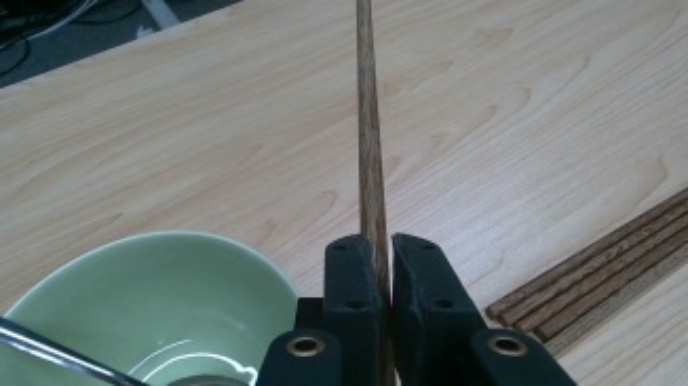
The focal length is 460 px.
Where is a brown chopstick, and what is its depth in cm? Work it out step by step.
Location: (585, 287)
Opposite edges: (631, 222), (663, 274)
Size in pixels = √((663 − 631)² + (274 − 222)²) = 61 px
Physical size ≈ 3.3 cm
Distance from the camera = focal length × physical size / size in pixels = 460 × 3.3 / 61 = 24.9 cm
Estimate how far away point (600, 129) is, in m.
0.301
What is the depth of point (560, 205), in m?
0.268
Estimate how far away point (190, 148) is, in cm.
30.6
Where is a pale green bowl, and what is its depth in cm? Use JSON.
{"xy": [169, 304], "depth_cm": 19.9}
